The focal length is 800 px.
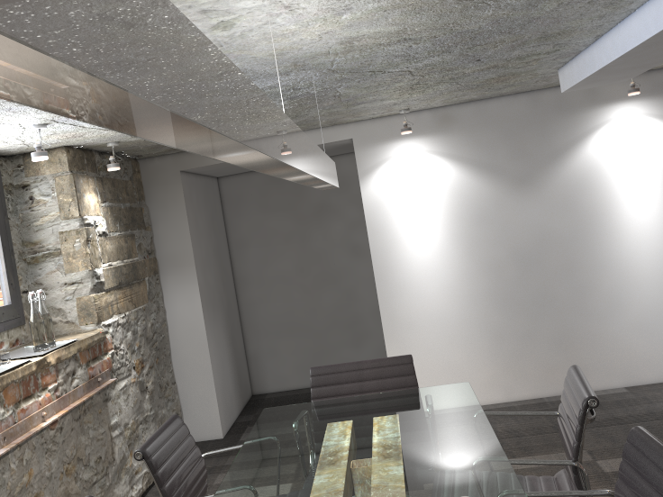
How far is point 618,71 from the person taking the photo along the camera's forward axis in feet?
13.8

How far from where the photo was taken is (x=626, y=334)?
571 cm

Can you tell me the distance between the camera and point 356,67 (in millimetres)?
3594

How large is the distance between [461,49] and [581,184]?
2.44m

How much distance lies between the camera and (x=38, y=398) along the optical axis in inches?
143

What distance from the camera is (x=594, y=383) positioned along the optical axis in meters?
5.74

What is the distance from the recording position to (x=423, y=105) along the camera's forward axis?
18.0 ft

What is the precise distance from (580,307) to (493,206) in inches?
36.6

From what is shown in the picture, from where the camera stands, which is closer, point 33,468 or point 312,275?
point 33,468

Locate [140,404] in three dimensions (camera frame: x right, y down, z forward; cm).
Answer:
(-120, 99, 501)

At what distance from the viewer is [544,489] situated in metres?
2.92

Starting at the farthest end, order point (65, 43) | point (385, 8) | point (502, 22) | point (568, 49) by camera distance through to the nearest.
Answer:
point (568, 49)
point (502, 22)
point (385, 8)
point (65, 43)

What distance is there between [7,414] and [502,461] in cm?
207

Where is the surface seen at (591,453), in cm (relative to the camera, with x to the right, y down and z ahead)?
(142, 112, 449)

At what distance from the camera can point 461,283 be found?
5761 mm

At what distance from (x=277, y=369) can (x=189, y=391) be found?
4.76 feet

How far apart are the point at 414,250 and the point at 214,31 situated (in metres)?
3.48

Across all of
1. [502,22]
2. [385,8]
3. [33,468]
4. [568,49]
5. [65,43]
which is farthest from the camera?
[568,49]

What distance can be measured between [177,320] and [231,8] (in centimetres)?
392

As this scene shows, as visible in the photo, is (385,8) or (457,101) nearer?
(385,8)

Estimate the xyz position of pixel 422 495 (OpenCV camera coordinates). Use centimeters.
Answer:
(25, 68, 224)

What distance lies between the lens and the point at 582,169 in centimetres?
567
